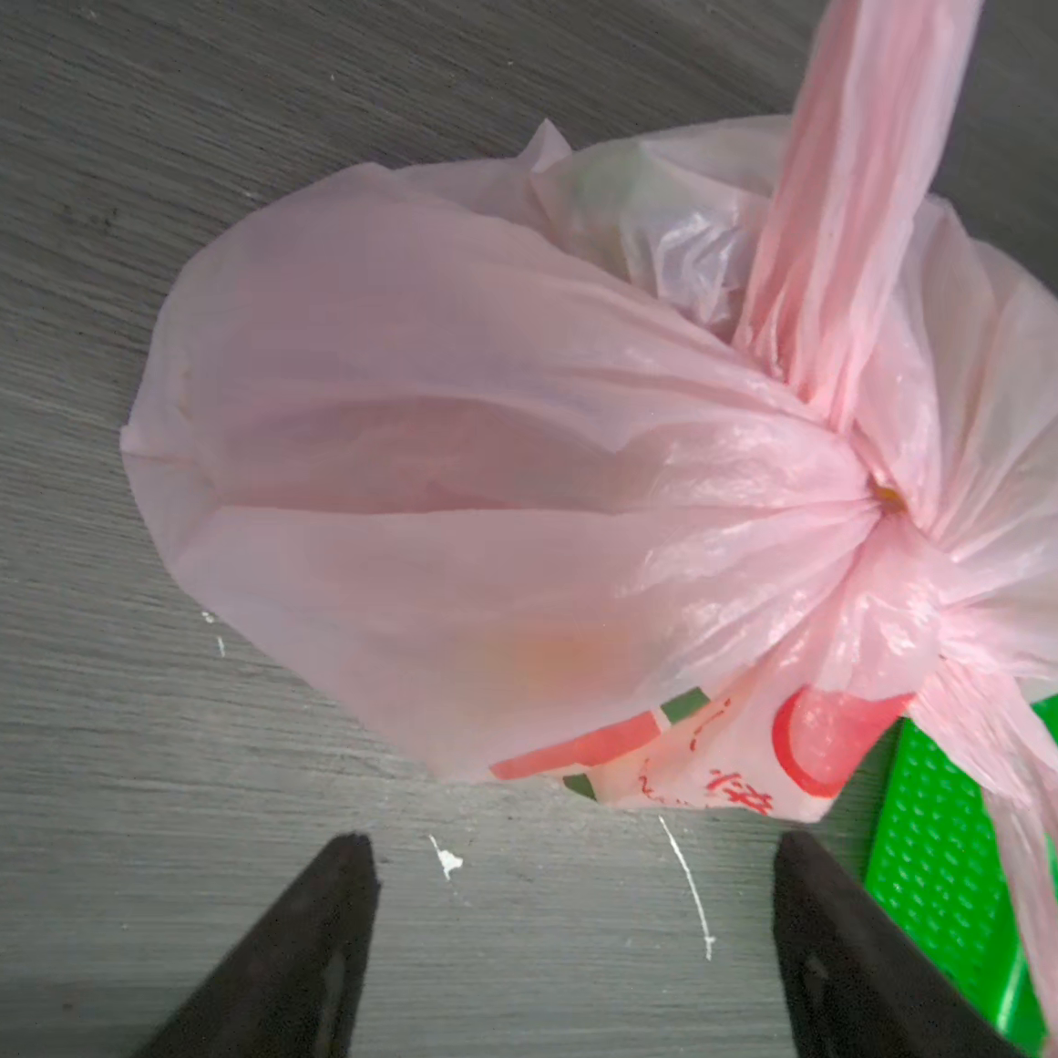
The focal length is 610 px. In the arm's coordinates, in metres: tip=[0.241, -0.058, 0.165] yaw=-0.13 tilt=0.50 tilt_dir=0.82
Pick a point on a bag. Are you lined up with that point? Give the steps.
Bag: at (655, 468)
Spot straight below the gripper: (437, 634)
Gap right in the image ≈ 0.024 m
Gap up in the image ≈ 0.059 m
Image right, in the arm's axes = (cos(yaw), sin(yaw)) = (cos(-0.13), sin(-0.13)) = (0.992, -0.130)
Image up, in the arm's axes = (-sin(yaw), cos(yaw)) = (0.130, 0.992)
Move = gap right × image right + gap up × image up = 0.024 × (0.992, -0.130) + 0.059 × (0.130, 0.992) = (0.031, 0.055) m
Target = tip + move = (0.241, -0.058) + (0.031, 0.055) = (0.272, -0.003) m
Distance to move = √(0.031² + 0.055²) = 0.063 m
Lined up (within 0.02 m)? 0.063 ≥ 0.02, so no
